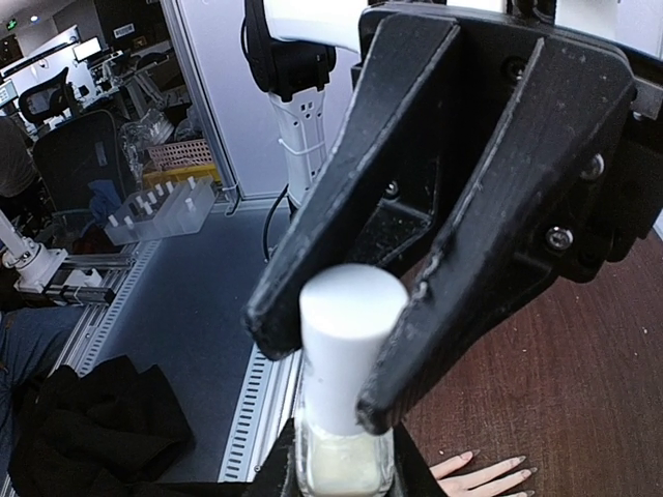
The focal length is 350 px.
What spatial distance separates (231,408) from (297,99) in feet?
1.40

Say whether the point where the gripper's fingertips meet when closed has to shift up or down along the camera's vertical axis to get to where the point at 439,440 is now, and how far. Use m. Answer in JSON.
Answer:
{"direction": "down", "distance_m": 0.191}

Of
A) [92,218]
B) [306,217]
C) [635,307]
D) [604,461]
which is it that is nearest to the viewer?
[306,217]

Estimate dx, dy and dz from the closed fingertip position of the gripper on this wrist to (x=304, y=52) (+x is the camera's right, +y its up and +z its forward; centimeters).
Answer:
(-3.8, 27.5, 26.6)

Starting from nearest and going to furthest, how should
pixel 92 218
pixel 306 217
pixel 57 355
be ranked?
pixel 306 217 < pixel 57 355 < pixel 92 218

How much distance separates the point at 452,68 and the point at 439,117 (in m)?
0.01

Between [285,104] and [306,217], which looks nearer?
[306,217]

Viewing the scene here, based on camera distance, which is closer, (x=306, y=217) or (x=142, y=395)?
(x=306, y=217)

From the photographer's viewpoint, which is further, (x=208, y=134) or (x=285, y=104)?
(x=208, y=134)

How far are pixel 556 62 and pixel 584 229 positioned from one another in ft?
0.16

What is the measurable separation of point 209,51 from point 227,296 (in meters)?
0.49

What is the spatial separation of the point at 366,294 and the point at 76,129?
1.52 m

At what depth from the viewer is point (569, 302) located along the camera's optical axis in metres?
0.49

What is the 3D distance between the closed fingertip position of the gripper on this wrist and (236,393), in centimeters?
44.0

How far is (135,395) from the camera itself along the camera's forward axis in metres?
0.45

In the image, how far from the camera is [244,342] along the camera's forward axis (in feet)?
1.77

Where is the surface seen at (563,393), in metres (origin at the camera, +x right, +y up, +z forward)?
(0.314, -0.204, 0.387)

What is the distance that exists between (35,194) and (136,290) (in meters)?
2.41

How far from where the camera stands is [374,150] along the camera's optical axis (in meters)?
0.06

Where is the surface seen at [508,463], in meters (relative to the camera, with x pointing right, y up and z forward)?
(0.201, -0.255, 0.324)

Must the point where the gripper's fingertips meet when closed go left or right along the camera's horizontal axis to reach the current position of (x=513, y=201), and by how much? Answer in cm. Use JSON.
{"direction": "right", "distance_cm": 2.2}

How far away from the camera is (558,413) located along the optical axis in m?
0.37

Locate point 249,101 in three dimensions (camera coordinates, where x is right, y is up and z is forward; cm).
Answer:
(-18.4, 30.4, 68.5)

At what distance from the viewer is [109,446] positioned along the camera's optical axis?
35.6 centimetres

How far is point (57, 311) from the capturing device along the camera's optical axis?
0.66 metres

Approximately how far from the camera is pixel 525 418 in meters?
0.38

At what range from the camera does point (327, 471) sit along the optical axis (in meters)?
0.06
